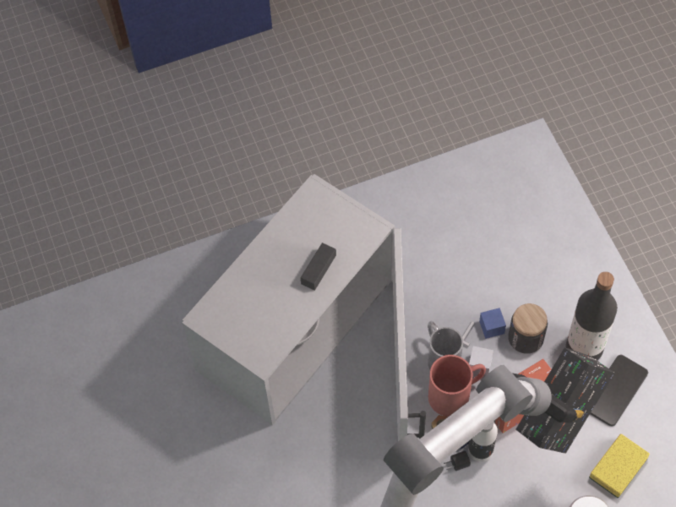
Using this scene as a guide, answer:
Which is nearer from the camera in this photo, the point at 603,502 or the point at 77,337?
the point at 603,502

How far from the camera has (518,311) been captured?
2.79 metres

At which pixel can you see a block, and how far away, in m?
(318,266), 2.670 m

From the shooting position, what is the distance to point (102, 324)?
114.30 inches

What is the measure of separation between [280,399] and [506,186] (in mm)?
683

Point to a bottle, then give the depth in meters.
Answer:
(483,444), 2.659 meters

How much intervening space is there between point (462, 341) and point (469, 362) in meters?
0.07

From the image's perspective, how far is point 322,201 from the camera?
2.77m

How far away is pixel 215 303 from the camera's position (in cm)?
267.0

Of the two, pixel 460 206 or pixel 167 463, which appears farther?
pixel 460 206

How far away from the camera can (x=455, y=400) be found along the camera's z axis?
2.72 meters

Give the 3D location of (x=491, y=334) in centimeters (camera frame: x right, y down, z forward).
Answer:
(30.9, 16.3, 285.4)

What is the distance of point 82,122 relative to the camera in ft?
12.78

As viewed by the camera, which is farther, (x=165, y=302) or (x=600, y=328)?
(x=165, y=302)

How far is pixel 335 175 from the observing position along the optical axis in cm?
379.5

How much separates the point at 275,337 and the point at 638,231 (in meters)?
1.41

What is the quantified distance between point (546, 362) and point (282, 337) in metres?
0.52

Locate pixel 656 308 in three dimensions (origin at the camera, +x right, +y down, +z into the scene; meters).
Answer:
(0.807, 0.140, 3.585)

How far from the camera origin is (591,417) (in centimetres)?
278.1
